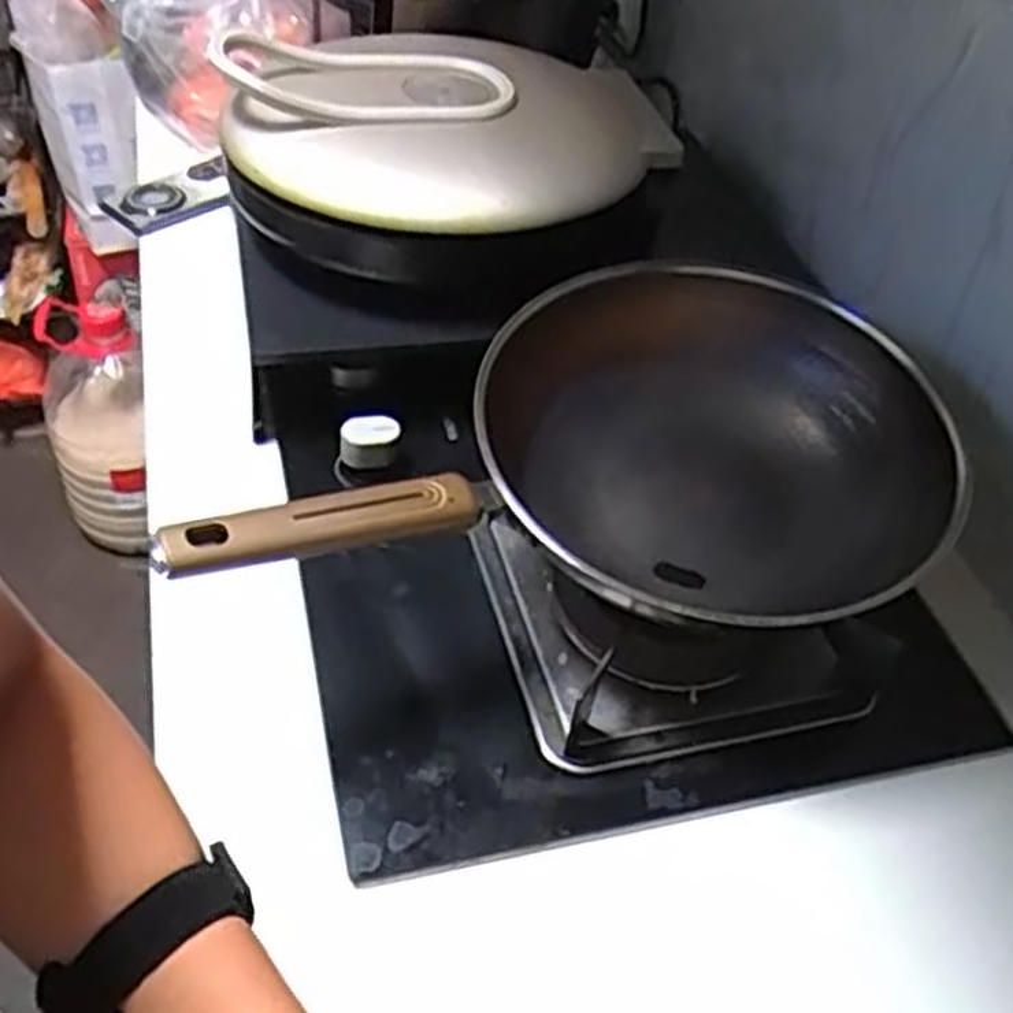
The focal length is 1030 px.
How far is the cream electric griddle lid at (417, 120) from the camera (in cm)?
82.7
